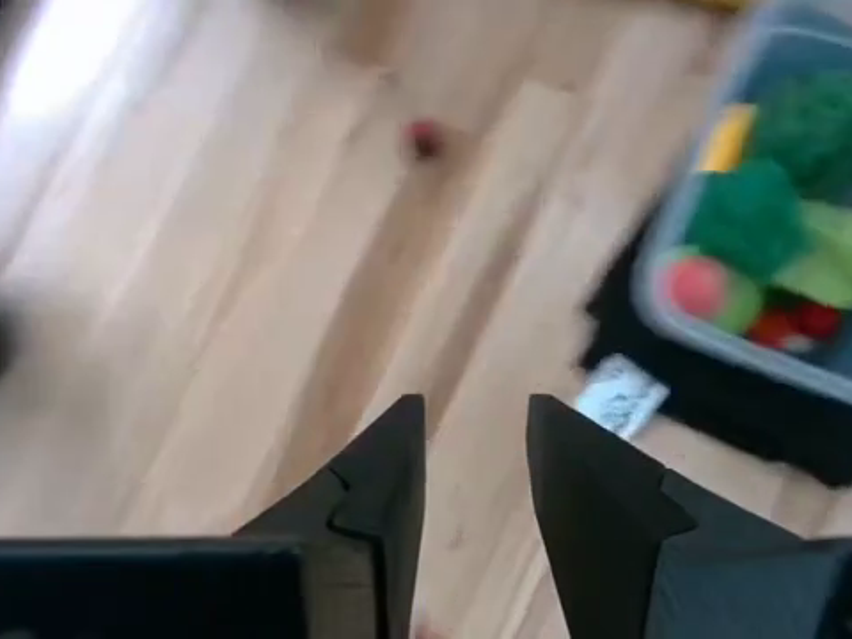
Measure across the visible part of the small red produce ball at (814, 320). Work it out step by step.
Physical span ≈ 2.3 cm
Edge pixels: (793, 313), (838, 329)
Span in the image = √((838 - 793)² + (329 - 313)²) = 48 px
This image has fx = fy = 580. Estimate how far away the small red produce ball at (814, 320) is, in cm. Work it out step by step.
Depth = focal length · physical span / span in the image = 580 · 2.3 / 48 = 27.8 cm
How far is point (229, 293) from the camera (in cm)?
36.7
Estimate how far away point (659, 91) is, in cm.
34.5
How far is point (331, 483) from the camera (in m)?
0.069
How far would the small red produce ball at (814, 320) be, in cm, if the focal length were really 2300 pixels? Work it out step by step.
Depth = focal length · physical span / span in the image = 2300 · 2.3 / 48 = 110.2 cm
